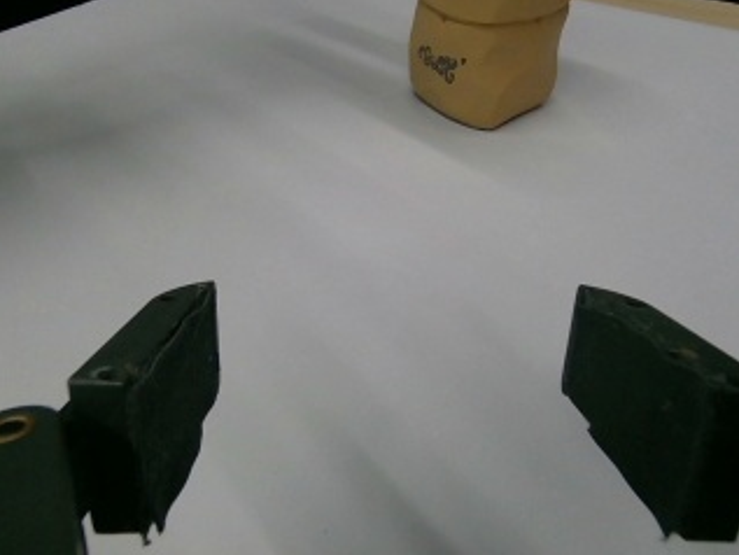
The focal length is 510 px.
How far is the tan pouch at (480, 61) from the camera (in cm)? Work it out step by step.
True size ≈ 7.8 cm
Edges: (411, 61), (555, 61)
Size in the image = 555 − 411 = 144 px
Distance = focal length × true size ÷ size in the image = 510 × 7.8 ÷ 144 = 27.6 cm
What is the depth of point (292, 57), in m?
0.377
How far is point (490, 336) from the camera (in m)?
0.191
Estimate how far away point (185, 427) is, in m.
0.082
